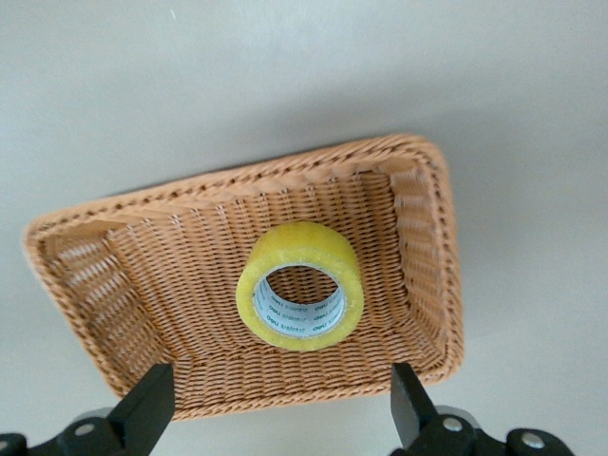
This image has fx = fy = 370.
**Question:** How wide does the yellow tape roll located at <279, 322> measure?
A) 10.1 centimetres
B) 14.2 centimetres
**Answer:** A

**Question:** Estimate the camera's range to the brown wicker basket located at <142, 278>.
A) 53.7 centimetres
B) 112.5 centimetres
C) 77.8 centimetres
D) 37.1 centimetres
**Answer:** D

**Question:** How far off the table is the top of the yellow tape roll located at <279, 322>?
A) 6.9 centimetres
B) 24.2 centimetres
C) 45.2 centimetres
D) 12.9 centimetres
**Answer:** A

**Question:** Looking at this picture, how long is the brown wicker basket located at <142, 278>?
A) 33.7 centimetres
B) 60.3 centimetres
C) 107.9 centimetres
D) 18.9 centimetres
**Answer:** A

